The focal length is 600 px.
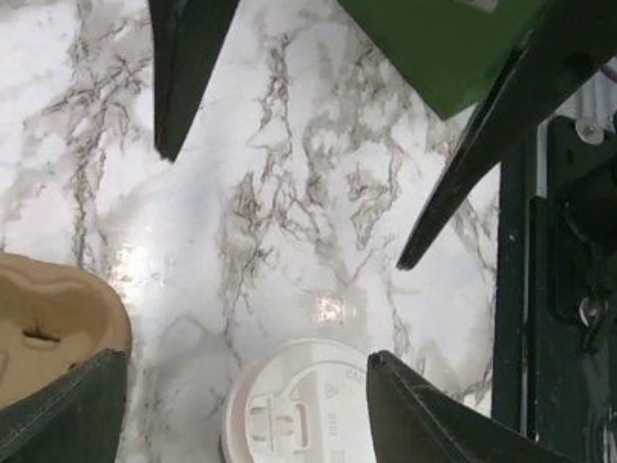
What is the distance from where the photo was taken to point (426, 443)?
0.093 meters

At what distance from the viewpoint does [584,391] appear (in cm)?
46.0

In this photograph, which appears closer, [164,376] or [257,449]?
[257,449]

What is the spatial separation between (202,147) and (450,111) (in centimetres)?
21.4

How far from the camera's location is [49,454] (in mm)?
92

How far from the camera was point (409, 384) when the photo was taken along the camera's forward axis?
11.7 cm

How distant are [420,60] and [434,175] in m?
0.098

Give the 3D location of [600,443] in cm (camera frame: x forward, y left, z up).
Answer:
(44.4, -21.7, -15.8)

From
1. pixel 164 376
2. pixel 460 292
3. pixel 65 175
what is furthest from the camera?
pixel 460 292

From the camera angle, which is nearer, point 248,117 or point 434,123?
point 248,117

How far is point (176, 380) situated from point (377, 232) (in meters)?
0.190

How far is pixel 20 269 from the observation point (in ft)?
1.005

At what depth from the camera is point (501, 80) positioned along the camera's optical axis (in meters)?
0.161

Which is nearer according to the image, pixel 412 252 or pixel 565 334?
pixel 412 252

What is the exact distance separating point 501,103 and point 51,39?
1.320ft

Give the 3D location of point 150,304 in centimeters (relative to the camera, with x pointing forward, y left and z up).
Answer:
(39.0, 10.5, -4.8)

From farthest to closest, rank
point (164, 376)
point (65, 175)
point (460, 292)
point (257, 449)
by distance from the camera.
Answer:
point (460, 292), point (65, 175), point (164, 376), point (257, 449)

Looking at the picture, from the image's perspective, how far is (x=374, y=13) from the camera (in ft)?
1.757

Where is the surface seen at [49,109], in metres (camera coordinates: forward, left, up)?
(0.431, 0.187, 0.088)

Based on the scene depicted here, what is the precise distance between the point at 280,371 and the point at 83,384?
0.168 m

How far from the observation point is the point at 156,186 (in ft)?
1.407

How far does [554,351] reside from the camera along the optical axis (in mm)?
468

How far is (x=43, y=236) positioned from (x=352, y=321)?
22.0 centimetres
